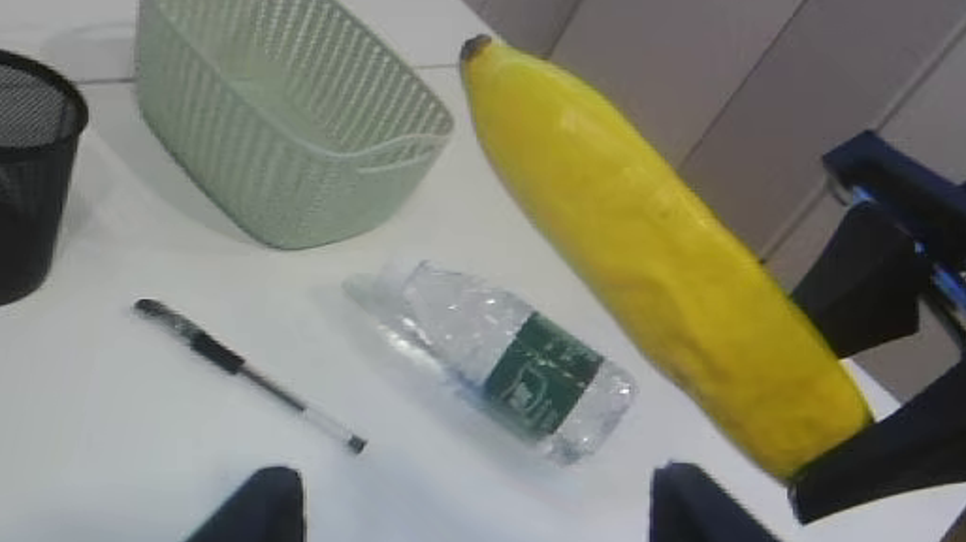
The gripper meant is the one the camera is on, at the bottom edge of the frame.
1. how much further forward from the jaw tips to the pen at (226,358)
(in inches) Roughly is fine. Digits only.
14
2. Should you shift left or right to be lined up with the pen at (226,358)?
left
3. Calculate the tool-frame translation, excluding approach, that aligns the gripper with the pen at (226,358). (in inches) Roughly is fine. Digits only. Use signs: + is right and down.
[-5, 6]
